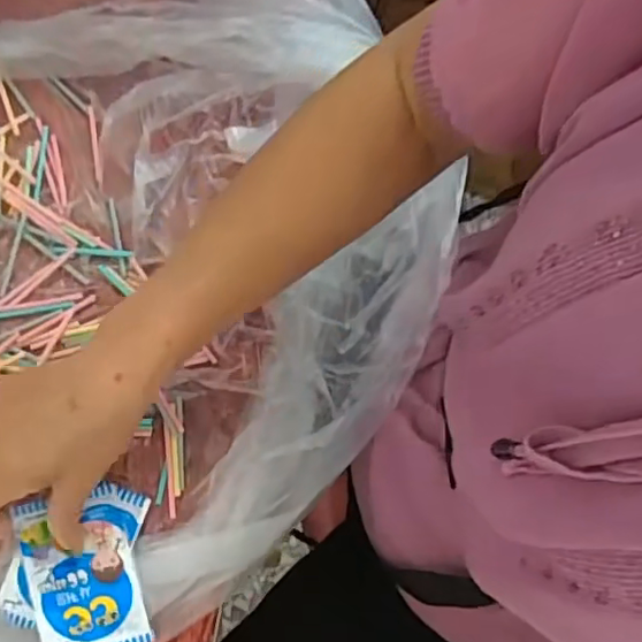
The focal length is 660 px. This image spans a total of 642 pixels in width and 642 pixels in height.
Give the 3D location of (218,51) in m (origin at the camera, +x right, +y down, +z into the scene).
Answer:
(-0.080, -0.176, 0.499)

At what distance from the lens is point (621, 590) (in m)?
0.248

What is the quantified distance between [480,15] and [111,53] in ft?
0.885

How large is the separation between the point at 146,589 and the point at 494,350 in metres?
0.240

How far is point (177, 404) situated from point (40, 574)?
142 millimetres

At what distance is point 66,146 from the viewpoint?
1.584 feet

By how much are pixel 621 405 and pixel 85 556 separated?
295mm

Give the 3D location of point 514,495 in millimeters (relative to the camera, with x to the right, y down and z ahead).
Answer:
(81, 81, 308)

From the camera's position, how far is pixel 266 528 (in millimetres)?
388

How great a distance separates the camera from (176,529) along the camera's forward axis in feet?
1.286

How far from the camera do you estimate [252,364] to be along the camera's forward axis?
40.6 centimetres

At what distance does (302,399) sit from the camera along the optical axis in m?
0.399

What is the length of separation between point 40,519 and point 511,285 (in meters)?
0.286

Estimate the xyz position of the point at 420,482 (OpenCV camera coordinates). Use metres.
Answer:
(0.058, 0.106, 0.427)

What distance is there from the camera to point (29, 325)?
1.408 ft

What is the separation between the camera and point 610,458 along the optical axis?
0.265m

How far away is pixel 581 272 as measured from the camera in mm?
265
